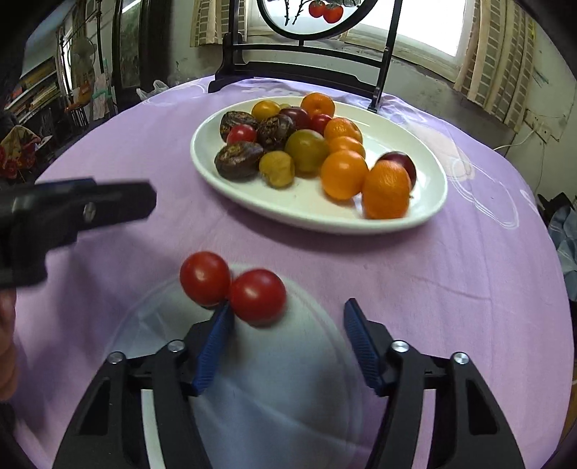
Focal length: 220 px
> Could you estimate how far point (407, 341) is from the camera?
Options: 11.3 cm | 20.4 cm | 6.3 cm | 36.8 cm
11.3 cm
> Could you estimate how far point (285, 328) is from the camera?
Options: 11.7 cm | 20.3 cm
11.7 cm
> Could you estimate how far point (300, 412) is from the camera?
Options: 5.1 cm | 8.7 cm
8.7 cm
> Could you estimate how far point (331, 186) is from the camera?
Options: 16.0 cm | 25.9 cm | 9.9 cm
16.0 cm
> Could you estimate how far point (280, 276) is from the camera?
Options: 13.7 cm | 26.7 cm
13.7 cm
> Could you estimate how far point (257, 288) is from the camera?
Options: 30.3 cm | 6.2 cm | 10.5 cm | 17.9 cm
10.5 cm
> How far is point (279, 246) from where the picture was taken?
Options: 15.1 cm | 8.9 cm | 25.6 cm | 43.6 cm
15.1 cm
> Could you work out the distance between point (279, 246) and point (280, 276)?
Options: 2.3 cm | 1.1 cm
2.3 cm
